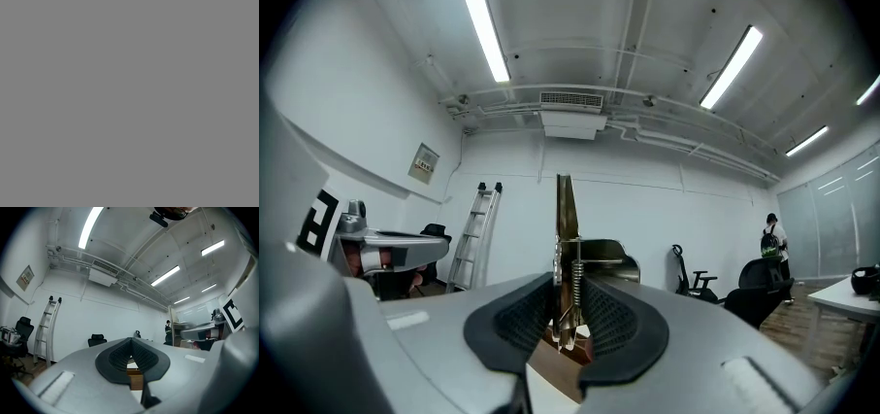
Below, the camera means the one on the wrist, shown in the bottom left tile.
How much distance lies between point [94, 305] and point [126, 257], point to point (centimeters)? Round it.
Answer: About 915 cm apart.
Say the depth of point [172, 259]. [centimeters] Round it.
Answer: Roughly 847 cm from the viewpoint.
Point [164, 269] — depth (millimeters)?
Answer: Roughly 10998 mm from the viewpoint.
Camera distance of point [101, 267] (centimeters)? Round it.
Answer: Around 706 cm.
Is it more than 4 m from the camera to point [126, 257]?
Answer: Yes
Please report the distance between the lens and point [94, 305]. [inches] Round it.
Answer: That's 345 in.
